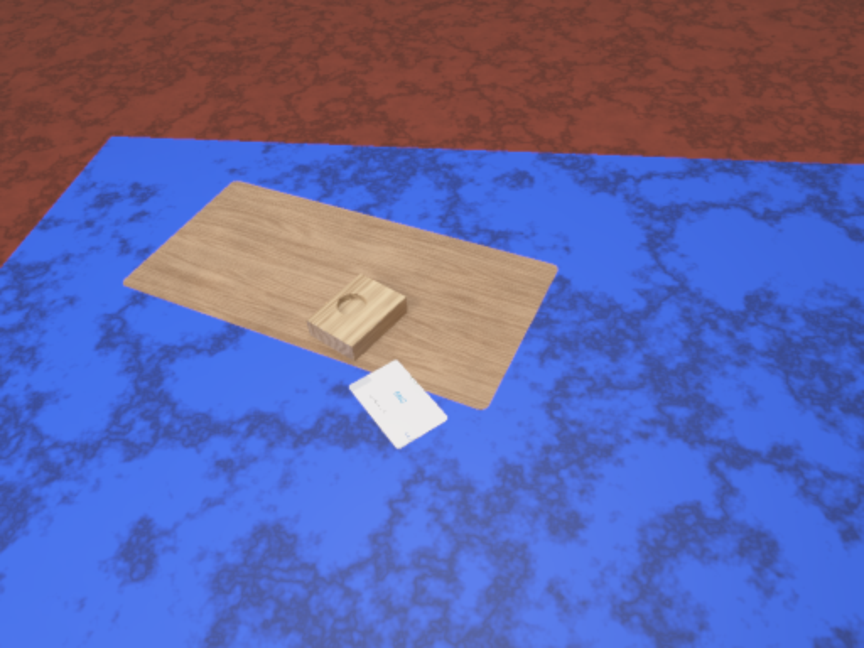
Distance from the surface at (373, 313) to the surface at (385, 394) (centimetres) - 8.7cm
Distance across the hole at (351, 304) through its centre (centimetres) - 3.0cm
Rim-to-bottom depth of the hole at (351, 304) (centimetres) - 0.8cm
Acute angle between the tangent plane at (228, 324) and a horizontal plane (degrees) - 1°
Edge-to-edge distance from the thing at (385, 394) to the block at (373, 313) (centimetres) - 2.2cm
